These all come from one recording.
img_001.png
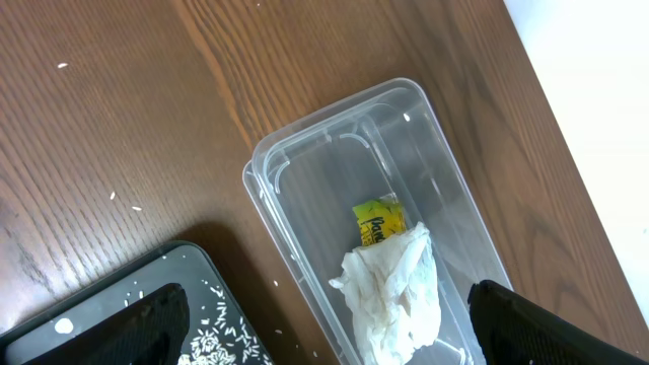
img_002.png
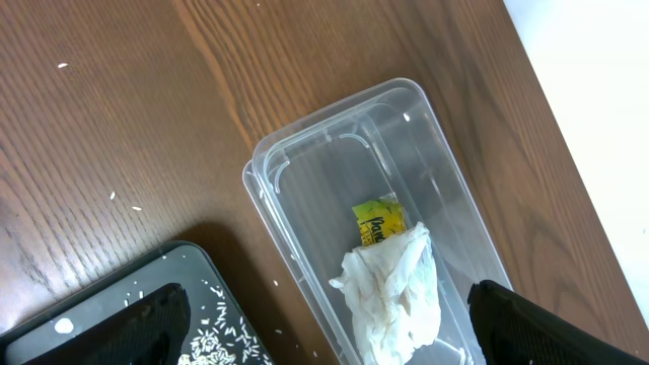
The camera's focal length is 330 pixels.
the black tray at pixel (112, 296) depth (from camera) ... 0.27 metres
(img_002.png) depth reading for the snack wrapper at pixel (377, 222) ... 0.31 metres
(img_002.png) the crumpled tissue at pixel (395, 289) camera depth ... 0.30 metres
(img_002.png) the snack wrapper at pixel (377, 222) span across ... 0.04 metres
